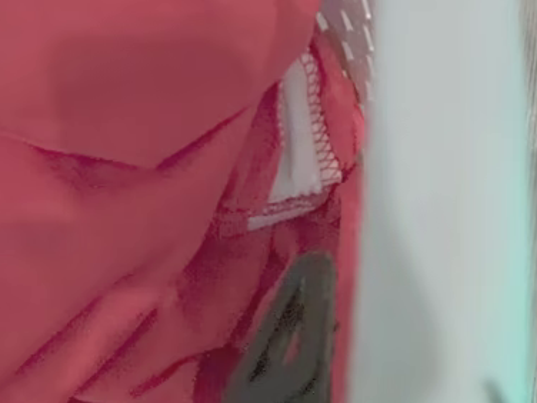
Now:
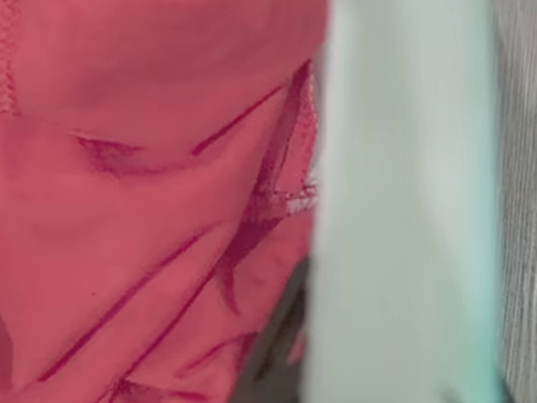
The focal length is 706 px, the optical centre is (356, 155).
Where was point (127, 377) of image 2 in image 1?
moved
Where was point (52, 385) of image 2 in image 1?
moved
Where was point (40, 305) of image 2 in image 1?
moved
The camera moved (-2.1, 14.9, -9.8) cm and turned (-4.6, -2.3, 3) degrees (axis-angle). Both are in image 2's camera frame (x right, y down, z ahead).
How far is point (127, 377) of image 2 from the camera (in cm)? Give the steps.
Same point in image 1: it moved, so can't triangulate
Depth ≈ 15.2 cm
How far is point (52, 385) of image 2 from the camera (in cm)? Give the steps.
Same point in image 1: it moved, so can't triangulate
Depth ≈ 14.7 cm
